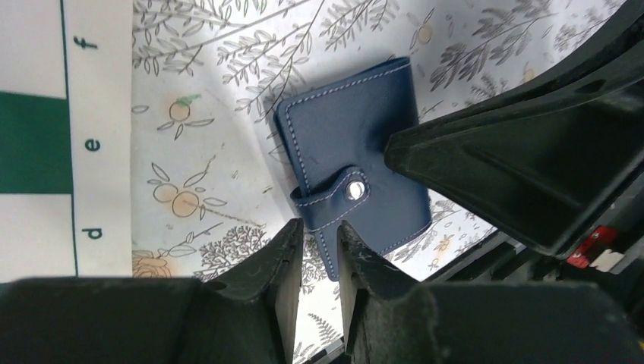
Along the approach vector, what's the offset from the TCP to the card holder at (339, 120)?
The card holder at (339, 120) is 0.043 m ahead.

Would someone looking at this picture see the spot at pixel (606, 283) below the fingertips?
Yes.

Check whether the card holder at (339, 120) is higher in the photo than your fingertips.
Yes.

